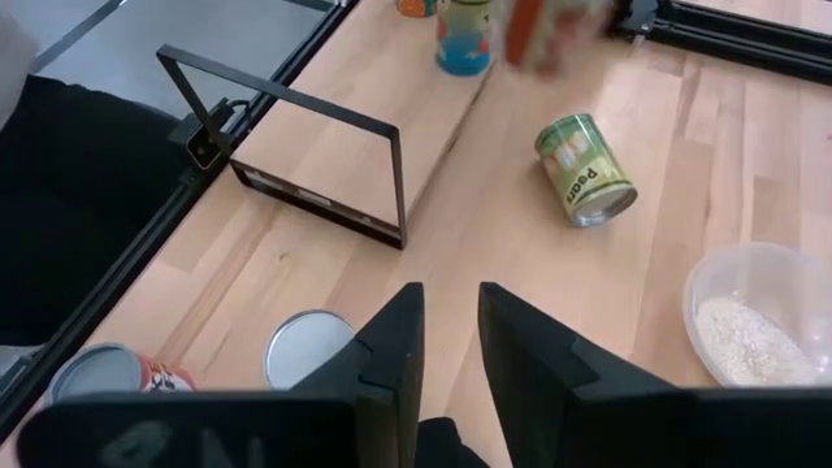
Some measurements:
Operator: How far do I shift left or right to line up with the green-labelled can (inches)? Answer in a sentence.
Robot: Laterally, the green-labelled can lies away from the gripper tips by 6.2 inches to the right.
Operator: How far past the fingertips, in the pointing direction, is the green-labelled can (inches)? Answer in a sentence.
Robot: The axial distance from the jaws to the green-labelled can is 11.3 inches.
